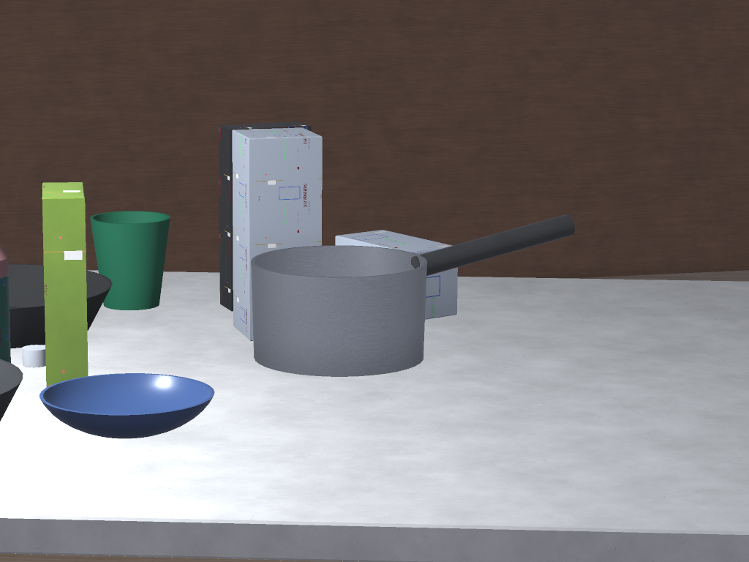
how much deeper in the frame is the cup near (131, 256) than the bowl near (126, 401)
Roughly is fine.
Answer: 0.4m
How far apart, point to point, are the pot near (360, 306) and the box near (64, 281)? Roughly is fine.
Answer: 0.3m
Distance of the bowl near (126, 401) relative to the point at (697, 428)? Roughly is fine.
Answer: 0.5m
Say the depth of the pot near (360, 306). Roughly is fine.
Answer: 2.1m
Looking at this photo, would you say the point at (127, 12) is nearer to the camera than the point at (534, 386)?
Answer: no
